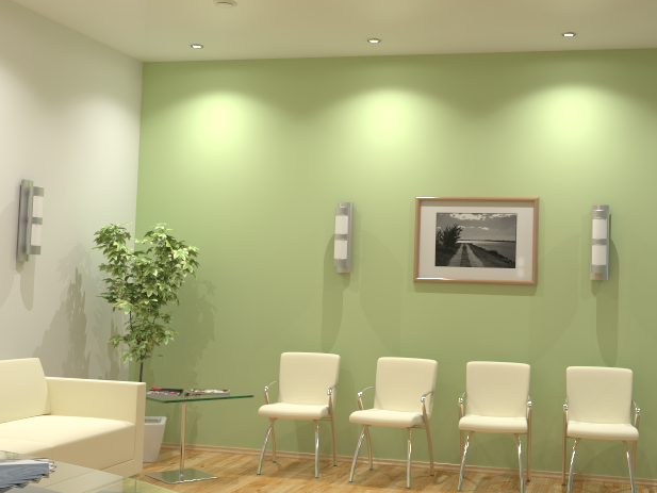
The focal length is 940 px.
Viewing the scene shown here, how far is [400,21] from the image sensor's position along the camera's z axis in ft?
22.2

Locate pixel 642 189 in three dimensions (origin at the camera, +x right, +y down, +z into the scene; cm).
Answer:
(242, -44, 710)

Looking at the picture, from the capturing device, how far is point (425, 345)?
758cm

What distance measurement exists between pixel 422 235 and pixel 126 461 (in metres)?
2.86

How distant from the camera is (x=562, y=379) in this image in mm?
7224

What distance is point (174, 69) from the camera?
27.5ft

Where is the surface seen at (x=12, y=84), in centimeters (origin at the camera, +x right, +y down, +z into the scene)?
(-220, -113, 680)

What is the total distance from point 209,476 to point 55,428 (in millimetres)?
1495

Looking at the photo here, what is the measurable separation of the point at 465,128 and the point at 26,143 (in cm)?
333

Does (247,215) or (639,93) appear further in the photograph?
(247,215)

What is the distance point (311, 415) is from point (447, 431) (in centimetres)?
116

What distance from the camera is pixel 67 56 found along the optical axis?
7.42 meters

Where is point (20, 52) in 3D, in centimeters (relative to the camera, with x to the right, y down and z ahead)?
(-217, -138, 688)

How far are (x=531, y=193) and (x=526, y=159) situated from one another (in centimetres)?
28

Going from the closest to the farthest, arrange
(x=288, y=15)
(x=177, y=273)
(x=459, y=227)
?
(x=288, y=15)
(x=459, y=227)
(x=177, y=273)

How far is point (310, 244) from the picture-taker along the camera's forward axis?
26.0 ft

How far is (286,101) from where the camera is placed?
8.05 meters

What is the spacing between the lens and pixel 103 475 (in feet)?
5.12

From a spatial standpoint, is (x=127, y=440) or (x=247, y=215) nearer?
(x=127, y=440)

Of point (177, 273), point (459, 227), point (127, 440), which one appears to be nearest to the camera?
point (127, 440)

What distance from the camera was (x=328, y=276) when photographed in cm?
786

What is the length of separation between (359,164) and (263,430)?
7.73ft

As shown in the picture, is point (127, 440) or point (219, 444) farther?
point (219, 444)
